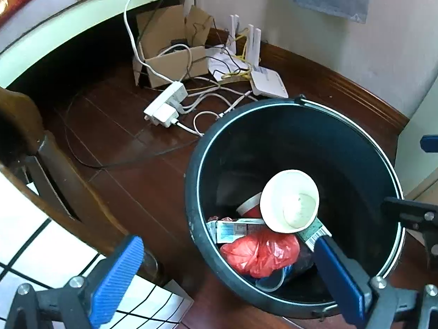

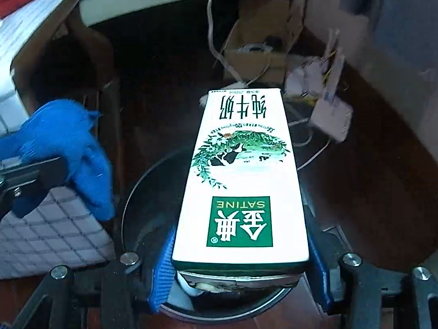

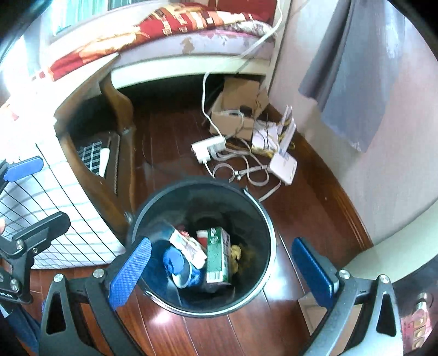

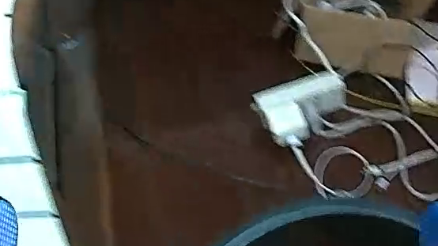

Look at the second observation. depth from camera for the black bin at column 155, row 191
34.7 cm from the camera.
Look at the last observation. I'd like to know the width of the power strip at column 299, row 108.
8.7 cm wide.
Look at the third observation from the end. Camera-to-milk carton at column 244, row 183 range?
Somewhere near 11.1 cm.
